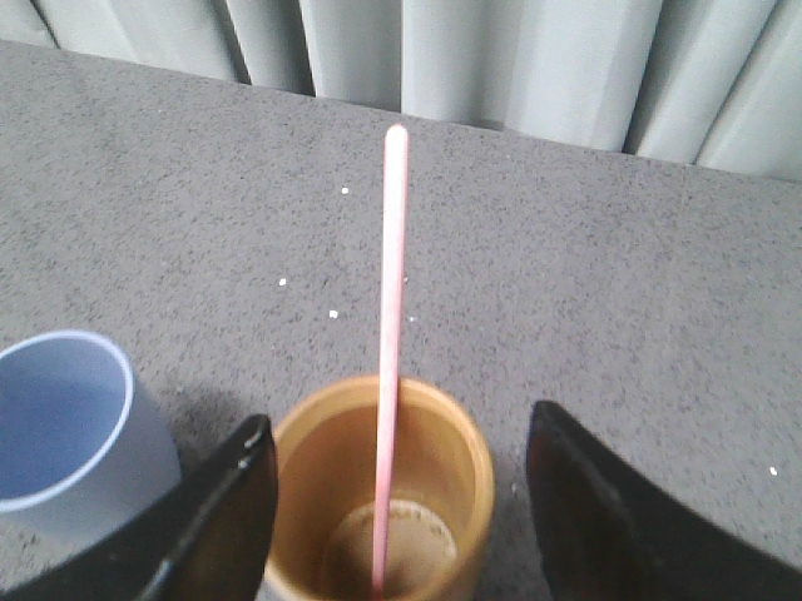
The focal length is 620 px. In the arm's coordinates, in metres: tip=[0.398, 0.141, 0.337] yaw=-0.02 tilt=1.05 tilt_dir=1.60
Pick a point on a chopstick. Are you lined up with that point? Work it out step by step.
Chopstick: at (390, 338)
Where the gripper would land, going straight down: (438, 584)
Offset right in the image ≈ -0.012 m
Offset up in the image ≈ 0.074 m
Image right, in the arm's axes = (cos(yaw), sin(yaw)) = (cos(-0.02), sin(-0.02)) = (1.000, -0.020)
Image up, in the arm's axes = (-sin(yaw), cos(yaw)) = (0.020, 1.000)
Move = offset right * image right + offset up * image up = -0.012 * (1.000, -0.020) + 0.074 * (0.020, 1.000) = (-0.011, 0.074) m
Target = tip + move = (0.398, 0.141) + (-0.011, 0.074) = (0.387, 0.215) m
Length of the move = sqrt((-0.011)^2 + 0.074^2) = 0.075 m
Lined up (within 0.02 m)? 0.075 >= 0.02, so no
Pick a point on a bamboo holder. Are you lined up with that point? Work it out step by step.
Bamboo holder: at (434, 470)
Where the gripper would land, going straight down: (438, 584)
Offset right in the image ≈ -0.002 m
Offset up in the image ≈ 0.059 m
Image right, in the arm's axes = (cos(yaw), sin(yaw)) = (cos(-0.02), sin(-0.02)) = (1.000, -0.020)
Image up, in the arm's axes = (-sin(yaw), cos(yaw)) = (0.020, 1.000)
Move = offset right * image right + offset up * image up = -0.002 * (1.000, -0.020) + 0.059 * (0.020, 1.000) = (-0.001, 0.059) m
Target = tip + move = (0.398, 0.141) + (-0.001, 0.059) = (0.397, 0.200) m
Length of the move = sqrt((-0.001)^2 + 0.059^2) = 0.059 m
Lined up (within 0.02 m)? 0.059 >= 0.02, so no
